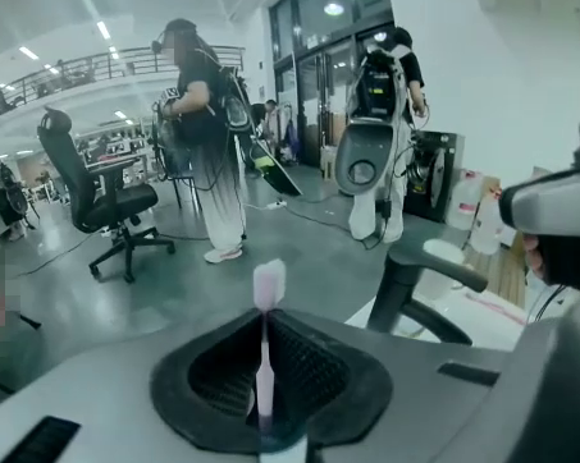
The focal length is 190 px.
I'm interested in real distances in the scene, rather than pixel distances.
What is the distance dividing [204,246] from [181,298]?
1.747 ft

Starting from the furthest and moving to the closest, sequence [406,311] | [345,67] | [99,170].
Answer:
[345,67] > [99,170] > [406,311]

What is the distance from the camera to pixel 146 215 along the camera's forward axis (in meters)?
1.876

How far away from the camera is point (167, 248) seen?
1.259 metres

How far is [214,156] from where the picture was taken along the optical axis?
917 millimetres

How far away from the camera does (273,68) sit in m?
3.948

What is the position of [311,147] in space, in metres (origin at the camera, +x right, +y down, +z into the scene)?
(0.504, -1.813, 3.993)

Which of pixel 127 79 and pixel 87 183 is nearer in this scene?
pixel 87 183

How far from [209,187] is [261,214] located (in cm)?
97.4

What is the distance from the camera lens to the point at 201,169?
3.049 ft

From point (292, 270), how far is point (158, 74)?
5571 mm

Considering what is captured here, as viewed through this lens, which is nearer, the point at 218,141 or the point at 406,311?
the point at 406,311

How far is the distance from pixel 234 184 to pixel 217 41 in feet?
18.988

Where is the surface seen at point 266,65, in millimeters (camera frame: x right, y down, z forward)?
(-451, -4134, 3833)

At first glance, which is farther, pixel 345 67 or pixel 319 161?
pixel 319 161

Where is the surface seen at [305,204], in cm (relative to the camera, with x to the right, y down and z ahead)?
(17.7, -30.9, 217.2)

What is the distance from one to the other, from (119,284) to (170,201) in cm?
165.7

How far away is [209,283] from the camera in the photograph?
1040 millimetres

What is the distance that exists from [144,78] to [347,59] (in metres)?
4.629

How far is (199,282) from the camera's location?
104.1 cm

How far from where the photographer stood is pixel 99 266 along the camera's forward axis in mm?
1042

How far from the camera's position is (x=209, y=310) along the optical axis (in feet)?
2.866

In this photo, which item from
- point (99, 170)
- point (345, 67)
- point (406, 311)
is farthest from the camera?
point (345, 67)
